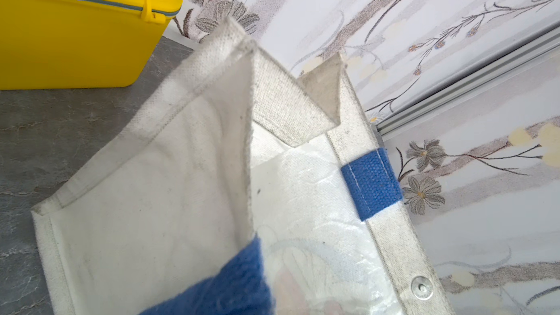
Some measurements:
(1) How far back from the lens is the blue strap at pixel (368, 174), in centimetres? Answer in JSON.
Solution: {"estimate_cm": 20.1}
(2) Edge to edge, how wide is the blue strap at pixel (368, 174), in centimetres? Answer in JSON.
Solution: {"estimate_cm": 3.6}
